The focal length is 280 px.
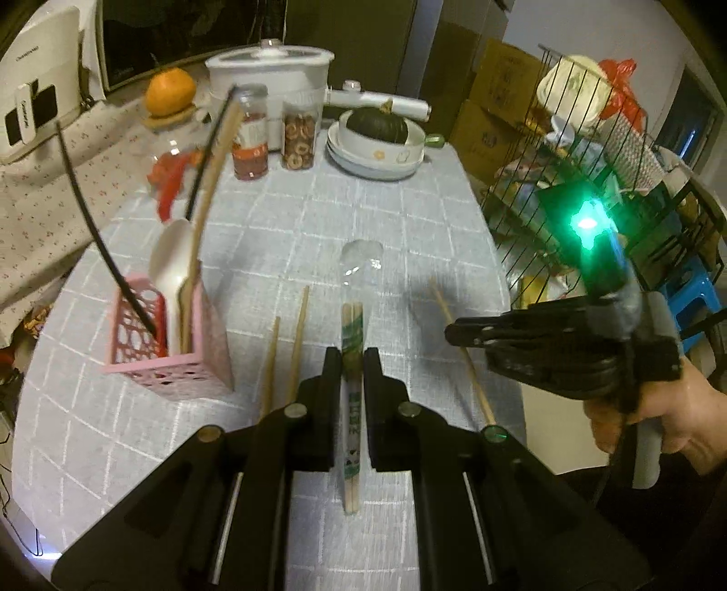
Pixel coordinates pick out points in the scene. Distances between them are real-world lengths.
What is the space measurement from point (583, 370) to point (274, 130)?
1.591 feet

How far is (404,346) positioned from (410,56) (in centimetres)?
68.9

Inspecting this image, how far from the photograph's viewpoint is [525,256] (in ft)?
1.740

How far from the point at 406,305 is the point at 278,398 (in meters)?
0.168

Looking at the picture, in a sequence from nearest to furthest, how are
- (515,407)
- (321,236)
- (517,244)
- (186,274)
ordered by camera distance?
(186,274) → (515,407) → (321,236) → (517,244)

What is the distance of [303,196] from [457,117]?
91.8 cm

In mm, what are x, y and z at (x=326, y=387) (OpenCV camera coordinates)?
(-8, 34, 89)

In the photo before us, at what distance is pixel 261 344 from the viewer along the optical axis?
25.5 cm

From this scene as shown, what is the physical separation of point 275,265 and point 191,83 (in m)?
0.298

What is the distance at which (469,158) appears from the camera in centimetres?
101.1

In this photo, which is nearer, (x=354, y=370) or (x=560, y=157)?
(x=354, y=370)

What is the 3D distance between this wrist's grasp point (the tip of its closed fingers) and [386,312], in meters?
0.171

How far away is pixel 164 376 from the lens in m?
0.157

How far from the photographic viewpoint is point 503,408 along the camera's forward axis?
0.804ft

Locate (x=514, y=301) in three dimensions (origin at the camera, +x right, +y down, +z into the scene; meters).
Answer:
(0.378, 0.033, 0.570)

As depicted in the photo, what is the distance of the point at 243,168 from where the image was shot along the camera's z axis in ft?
1.236

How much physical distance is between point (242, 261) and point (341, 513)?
279 mm

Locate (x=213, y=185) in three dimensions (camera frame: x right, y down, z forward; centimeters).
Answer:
(-8.0, -5.9, 14.0)

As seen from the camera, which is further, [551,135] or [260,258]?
[551,135]

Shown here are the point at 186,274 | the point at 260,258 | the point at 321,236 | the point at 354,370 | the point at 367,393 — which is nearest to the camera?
the point at 367,393

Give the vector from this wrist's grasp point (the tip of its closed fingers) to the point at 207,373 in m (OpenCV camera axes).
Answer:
(-0.098, 0.024, 0.036)

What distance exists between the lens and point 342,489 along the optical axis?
18.8 centimetres

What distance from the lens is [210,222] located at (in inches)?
13.17

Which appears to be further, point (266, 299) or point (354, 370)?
point (266, 299)

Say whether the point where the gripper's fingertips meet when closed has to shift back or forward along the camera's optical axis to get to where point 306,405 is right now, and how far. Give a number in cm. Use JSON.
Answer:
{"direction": "back", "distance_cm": 4.9}

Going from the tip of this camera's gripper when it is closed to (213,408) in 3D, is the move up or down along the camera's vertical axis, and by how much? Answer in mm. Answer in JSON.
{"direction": "down", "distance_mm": 73}

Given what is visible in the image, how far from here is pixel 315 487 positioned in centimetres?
18.6
